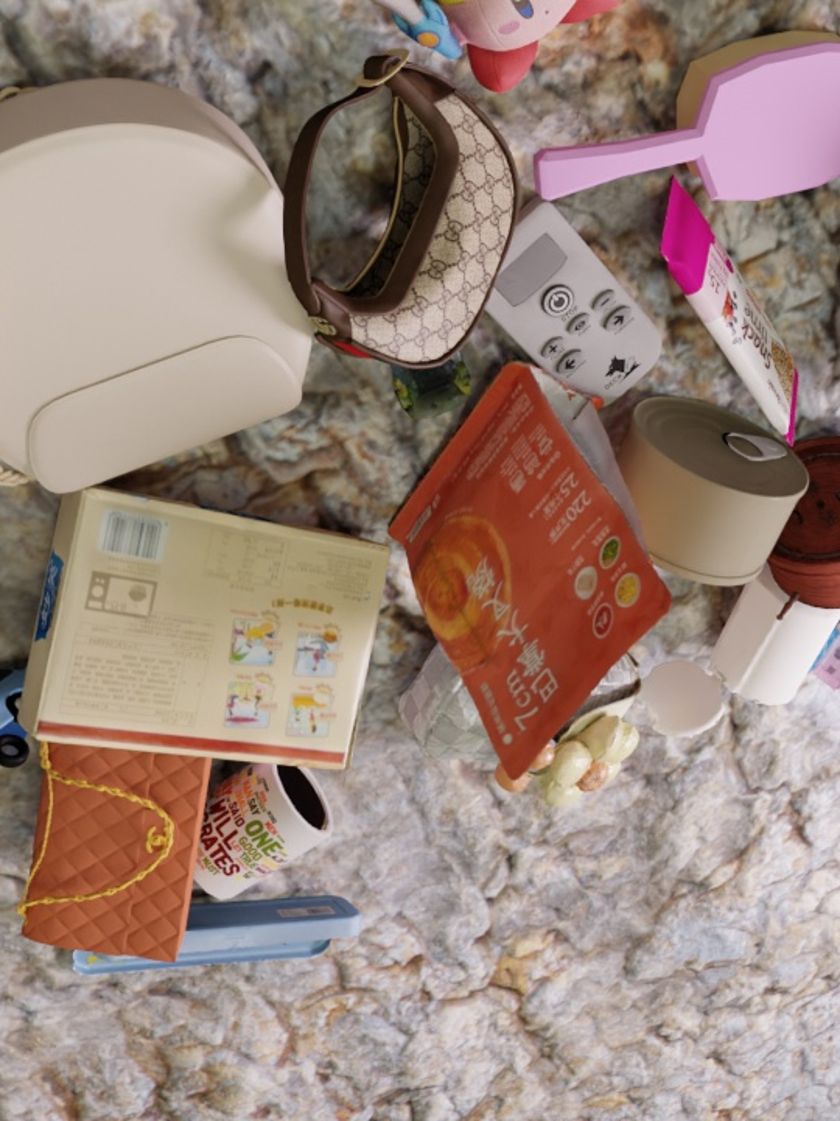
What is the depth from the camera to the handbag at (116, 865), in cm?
96.2
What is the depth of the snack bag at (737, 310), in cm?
94.5
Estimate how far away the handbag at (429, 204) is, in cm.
78.4
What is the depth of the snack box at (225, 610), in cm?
90.3
